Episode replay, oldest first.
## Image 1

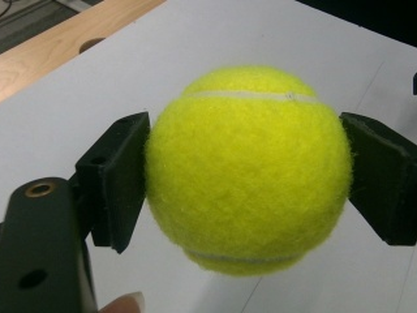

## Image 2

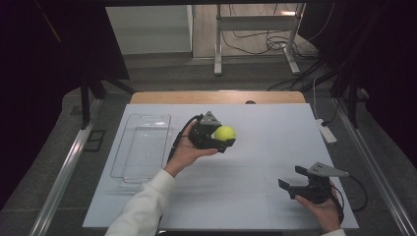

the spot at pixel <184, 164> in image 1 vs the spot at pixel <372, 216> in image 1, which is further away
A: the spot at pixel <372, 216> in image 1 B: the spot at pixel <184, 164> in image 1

A

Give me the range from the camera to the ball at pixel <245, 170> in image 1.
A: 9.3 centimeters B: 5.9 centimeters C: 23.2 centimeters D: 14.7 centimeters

B

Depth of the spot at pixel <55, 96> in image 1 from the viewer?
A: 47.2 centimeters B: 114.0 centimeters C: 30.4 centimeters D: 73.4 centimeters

C

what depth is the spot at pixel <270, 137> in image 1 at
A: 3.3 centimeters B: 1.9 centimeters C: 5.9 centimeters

C

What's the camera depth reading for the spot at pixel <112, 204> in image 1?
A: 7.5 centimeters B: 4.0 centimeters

A

